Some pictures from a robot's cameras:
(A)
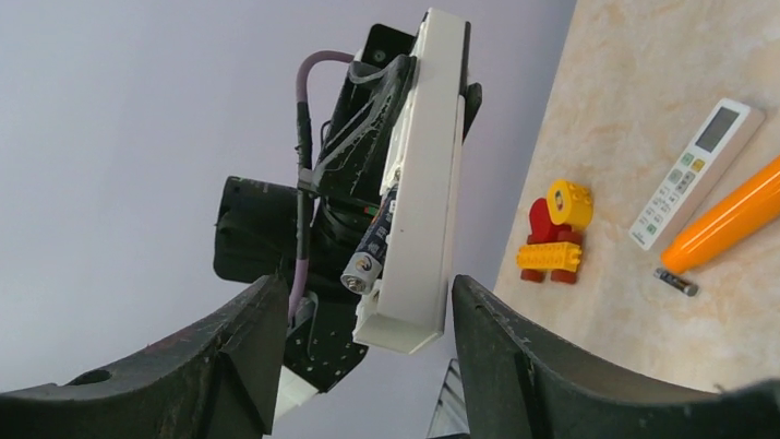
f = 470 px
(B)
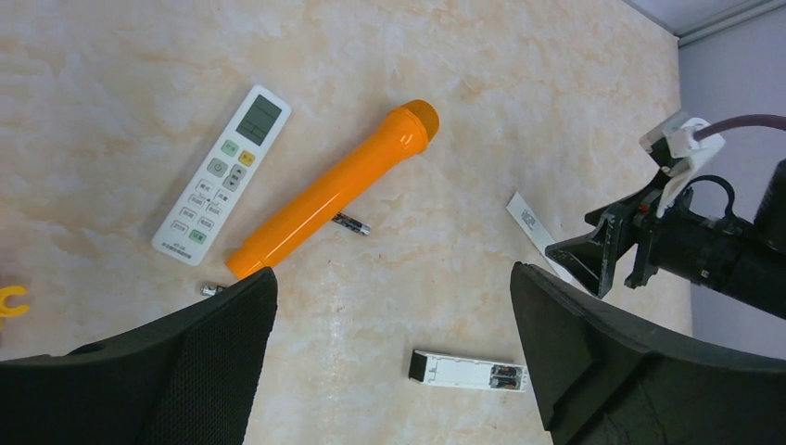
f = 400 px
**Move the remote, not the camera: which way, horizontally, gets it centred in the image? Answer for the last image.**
Right.

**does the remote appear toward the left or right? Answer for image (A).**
Right.

